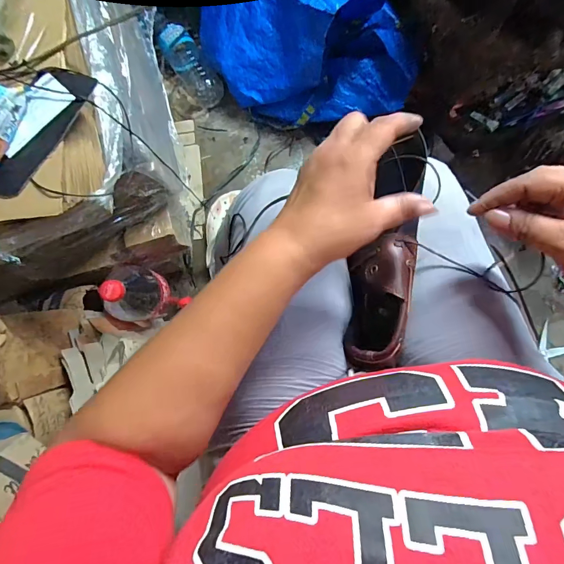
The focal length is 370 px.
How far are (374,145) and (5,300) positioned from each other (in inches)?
23.57

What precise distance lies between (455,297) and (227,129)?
0.715 meters

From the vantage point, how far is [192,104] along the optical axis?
892mm

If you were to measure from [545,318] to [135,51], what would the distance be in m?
0.886

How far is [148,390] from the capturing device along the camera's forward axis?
242 millimetres

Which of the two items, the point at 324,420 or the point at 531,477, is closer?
the point at 531,477

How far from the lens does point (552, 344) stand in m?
0.733

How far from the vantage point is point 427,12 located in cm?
57.9

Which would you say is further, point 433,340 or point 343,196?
point 433,340

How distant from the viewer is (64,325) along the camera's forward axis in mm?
556

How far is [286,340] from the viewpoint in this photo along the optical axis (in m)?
0.330

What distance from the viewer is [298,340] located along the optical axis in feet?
1.097

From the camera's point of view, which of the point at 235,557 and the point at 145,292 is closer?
the point at 235,557

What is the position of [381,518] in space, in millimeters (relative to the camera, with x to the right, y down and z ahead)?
(40, 95, 148)

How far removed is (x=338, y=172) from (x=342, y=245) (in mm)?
52

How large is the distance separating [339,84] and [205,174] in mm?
346

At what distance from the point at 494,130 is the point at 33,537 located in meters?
0.903

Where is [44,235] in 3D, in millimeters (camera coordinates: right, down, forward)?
(-250, -49, 389)

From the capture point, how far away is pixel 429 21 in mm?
583

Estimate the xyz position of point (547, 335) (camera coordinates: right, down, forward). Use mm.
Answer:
(530, 107, 736)

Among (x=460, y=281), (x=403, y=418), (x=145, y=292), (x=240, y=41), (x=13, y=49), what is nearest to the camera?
(x=403, y=418)

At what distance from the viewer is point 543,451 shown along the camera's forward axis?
0.166 m

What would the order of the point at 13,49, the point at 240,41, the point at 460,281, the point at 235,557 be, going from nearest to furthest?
the point at 235,557 → the point at 460,281 → the point at 13,49 → the point at 240,41
